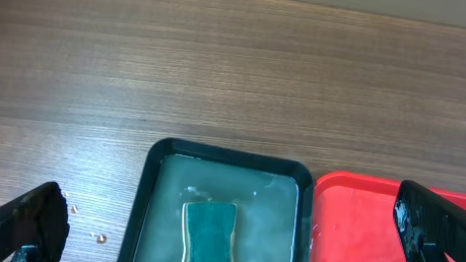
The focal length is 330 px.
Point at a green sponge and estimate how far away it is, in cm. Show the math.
Position in the image: (208, 215)
Edges: (182, 233), (233, 234)
Apparent size = √((233 − 182)² + (234 − 233)²) = 51 px
Actual size ≈ 5.3 cm
Distance from the camera = focal length × actual size / apparent size = 330 × 5.3 / 51 = 34.3 cm
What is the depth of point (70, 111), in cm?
43.4
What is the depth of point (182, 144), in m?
0.394
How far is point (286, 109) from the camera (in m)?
0.445
